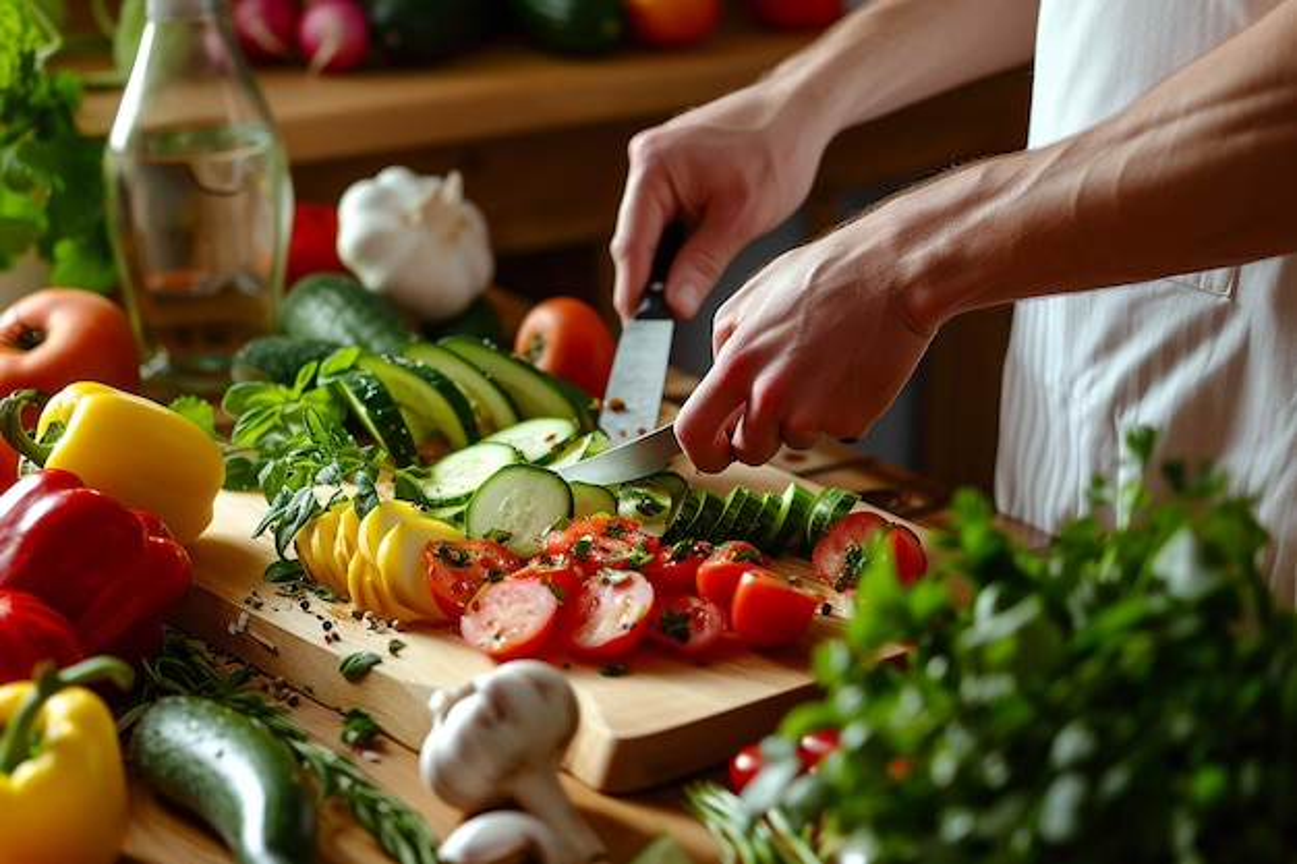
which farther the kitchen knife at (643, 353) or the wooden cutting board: The kitchen knife.
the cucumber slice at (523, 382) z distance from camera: 1.78m.
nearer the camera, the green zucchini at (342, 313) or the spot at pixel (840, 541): The spot at pixel (840, 541).
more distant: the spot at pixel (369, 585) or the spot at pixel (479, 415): The spot at pixel (479, 415).
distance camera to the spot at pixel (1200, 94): 1.32m.
